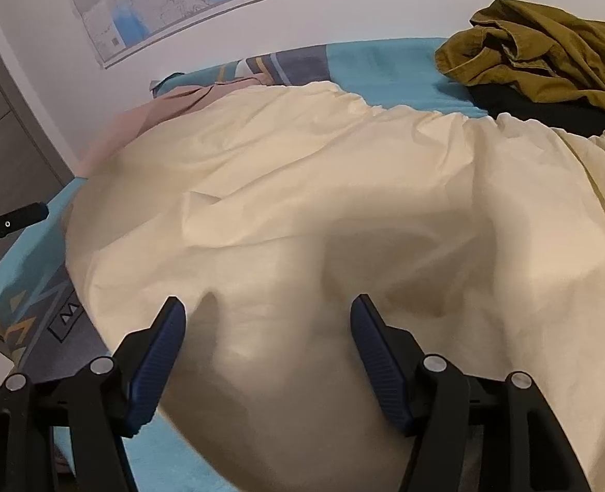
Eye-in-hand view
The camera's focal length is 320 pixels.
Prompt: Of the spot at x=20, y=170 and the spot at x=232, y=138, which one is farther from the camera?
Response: The spot at x=20, y=170.

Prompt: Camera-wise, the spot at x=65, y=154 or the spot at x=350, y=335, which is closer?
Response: The spot at x=350, y=335 is closer to the camera.

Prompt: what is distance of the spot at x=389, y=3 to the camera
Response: Looks like 301 millimetres.

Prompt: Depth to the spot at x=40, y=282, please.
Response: Roughly 268 millimetres.

